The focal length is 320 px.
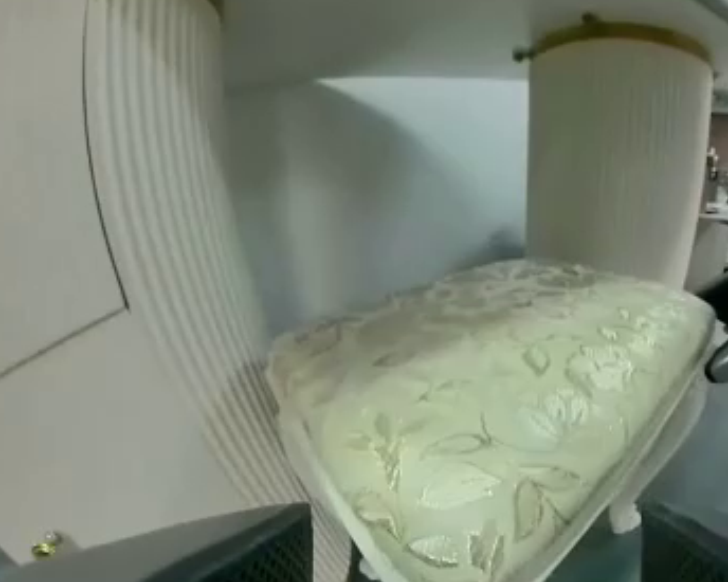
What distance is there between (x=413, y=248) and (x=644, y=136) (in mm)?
531

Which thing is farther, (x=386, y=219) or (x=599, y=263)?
(x=386, y=219)

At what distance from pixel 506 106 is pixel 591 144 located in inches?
19.49

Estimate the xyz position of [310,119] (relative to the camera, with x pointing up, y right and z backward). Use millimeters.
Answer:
(325, -116, -623)

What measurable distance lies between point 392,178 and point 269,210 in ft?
0.84

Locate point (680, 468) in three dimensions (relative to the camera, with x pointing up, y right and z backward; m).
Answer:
(-0.351, 0.615, -0.362)

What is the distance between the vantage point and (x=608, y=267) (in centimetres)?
35.0

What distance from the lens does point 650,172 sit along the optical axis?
28.1 cm

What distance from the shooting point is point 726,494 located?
0.854ft

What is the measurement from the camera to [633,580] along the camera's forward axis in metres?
0.23

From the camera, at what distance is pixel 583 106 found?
321mm

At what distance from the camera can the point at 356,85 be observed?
2.059 ft

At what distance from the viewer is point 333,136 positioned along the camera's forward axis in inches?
25.38

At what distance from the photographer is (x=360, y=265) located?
727mm

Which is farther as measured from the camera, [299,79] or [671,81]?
[299,79]

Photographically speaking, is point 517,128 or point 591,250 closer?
point 591,250

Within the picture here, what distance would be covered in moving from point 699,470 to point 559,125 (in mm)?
720
